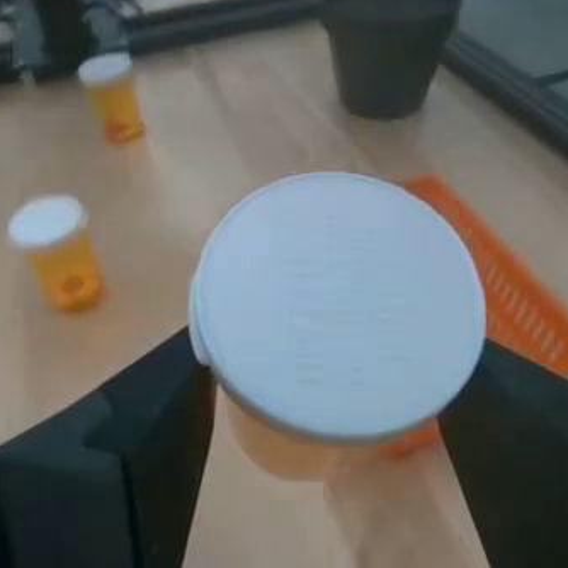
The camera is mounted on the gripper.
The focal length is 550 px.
> How wide is the sixth bottle, so I know how far to open the claw? [centimetres] Roughly is fine.
5cm
> The sixth bottle is how far from the camera? [centimetres] Roughly is fine.
8cm
